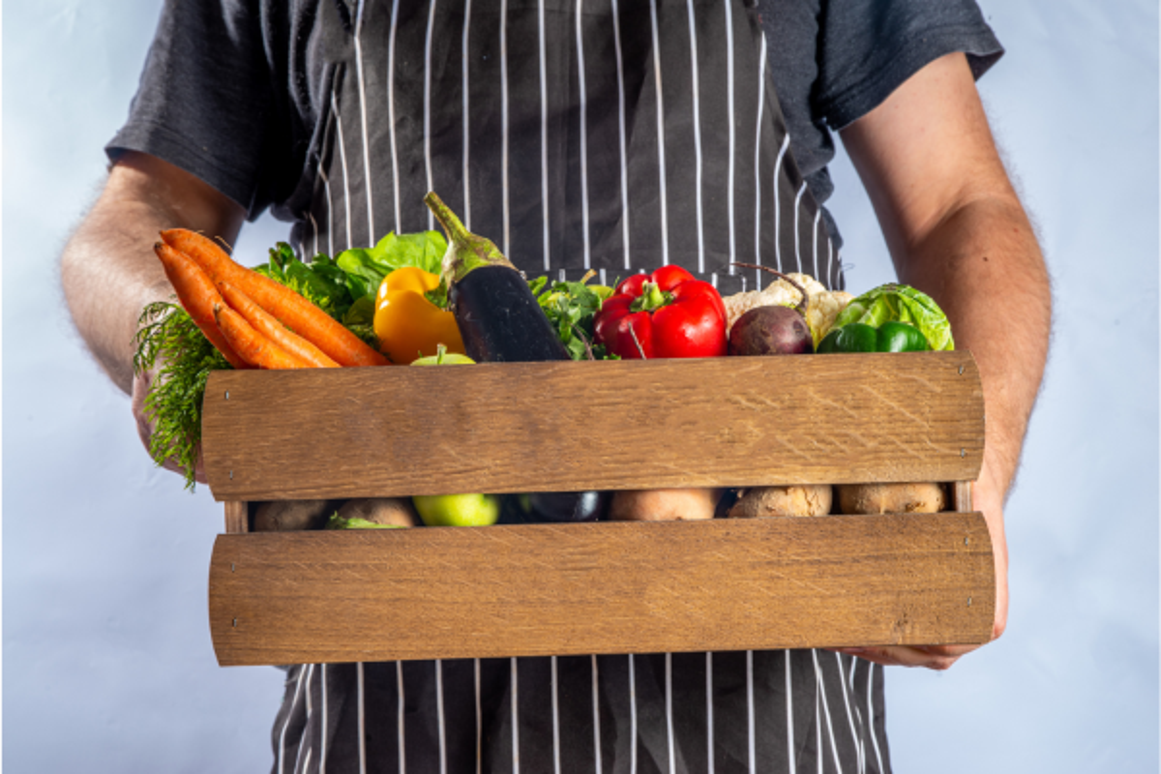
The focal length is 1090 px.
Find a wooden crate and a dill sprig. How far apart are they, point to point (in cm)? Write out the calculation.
Wooden crate: pixel (598, 556), depth ≈ 59.3 cm
Dill sprig: pixel (175, 382), depth ≈ 65.0 cm
Difference in the image plane ≈ 27.0 cm
Depth difference = 65.0 - 59.3 = 5.7 cm
Total distance = √(difference in the image plane² + depth difference²) = √(27.0² + 5.7²) = 27.6 cm
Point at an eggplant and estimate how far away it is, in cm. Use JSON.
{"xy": [506, 335], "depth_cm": 62.4}
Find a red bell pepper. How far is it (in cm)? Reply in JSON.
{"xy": [662, 318], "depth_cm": 65.5}
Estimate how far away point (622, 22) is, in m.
0.890
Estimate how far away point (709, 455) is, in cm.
59.2
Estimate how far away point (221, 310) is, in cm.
60.0
